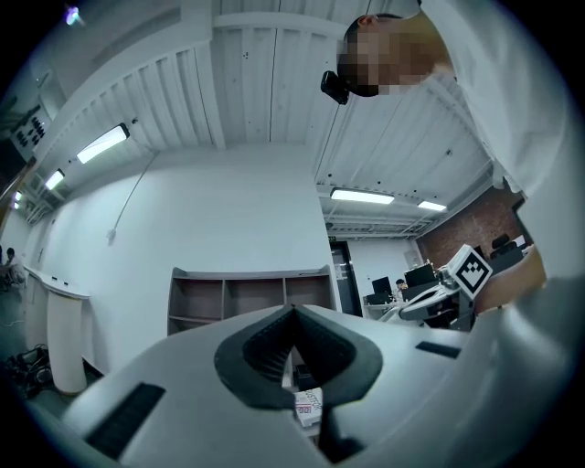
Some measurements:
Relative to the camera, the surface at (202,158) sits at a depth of 1.27 m.
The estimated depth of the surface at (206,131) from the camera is 1.29 m.
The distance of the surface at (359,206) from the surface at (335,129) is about 1.86 m.
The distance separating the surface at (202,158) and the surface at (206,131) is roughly 0.42 m.
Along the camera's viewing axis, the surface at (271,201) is 1.08 m out.
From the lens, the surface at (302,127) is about 1.42 m away.
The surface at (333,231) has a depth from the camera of 3.78 m.
